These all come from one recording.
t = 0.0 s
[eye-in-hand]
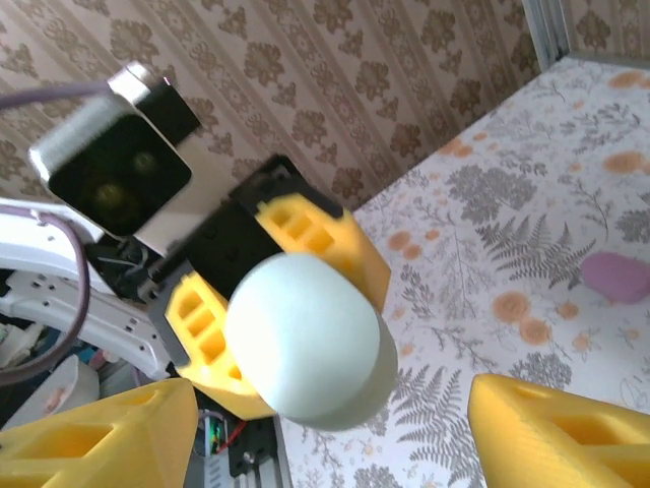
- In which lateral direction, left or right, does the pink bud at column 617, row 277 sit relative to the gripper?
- Right
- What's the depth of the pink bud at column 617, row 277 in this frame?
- 37.8 cm
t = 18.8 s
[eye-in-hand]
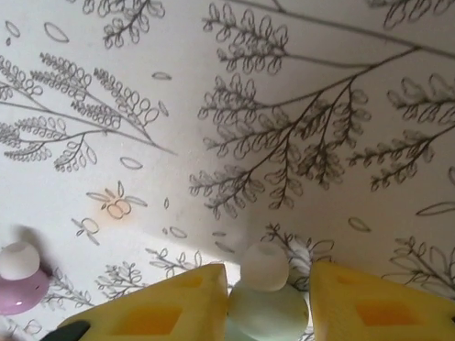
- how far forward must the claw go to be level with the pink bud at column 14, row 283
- 1.6 cm
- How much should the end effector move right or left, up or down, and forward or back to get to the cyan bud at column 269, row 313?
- Right by 0.0 cm, down by 0.6 cm and back by 0.5 cm
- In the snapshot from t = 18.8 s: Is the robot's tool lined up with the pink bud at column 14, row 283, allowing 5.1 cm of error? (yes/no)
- No
